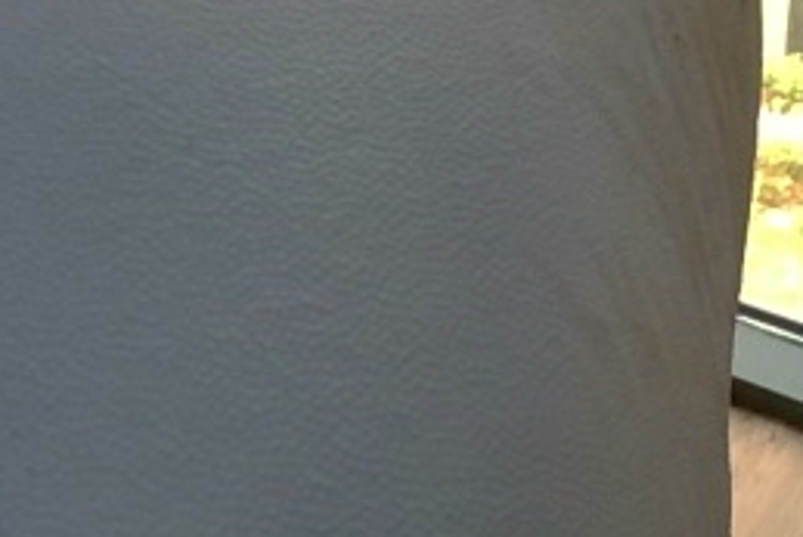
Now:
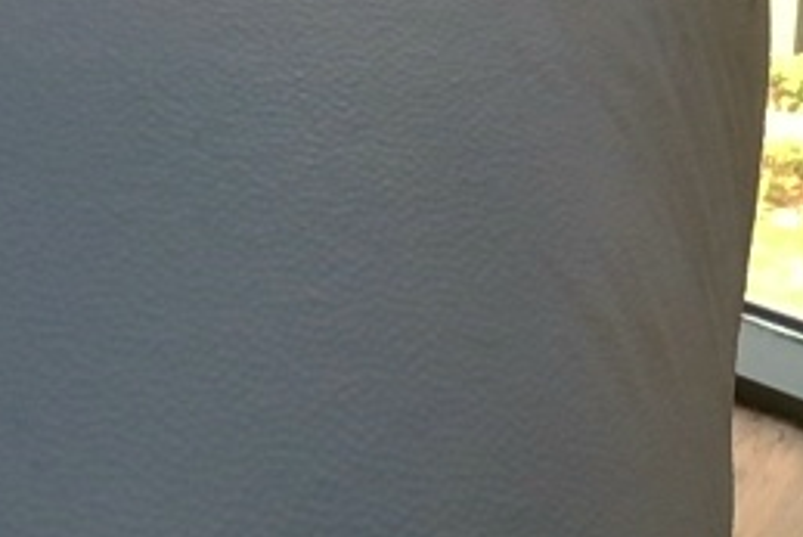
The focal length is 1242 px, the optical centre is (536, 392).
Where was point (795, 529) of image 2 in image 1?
[786, 528]
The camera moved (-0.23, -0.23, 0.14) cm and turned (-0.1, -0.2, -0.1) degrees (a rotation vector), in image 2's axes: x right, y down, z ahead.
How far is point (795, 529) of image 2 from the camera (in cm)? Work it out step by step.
Same point in image 1: (786, 528)
Lens distortion: small
Without the rotation = (786, 528) rotated by (0.1, 0.2, 0.1) degrees = (790, 526)
Parallax in x = 790 - 795 = -5 px, too small to triangulate
Estimated depth ~ 104.5 cm
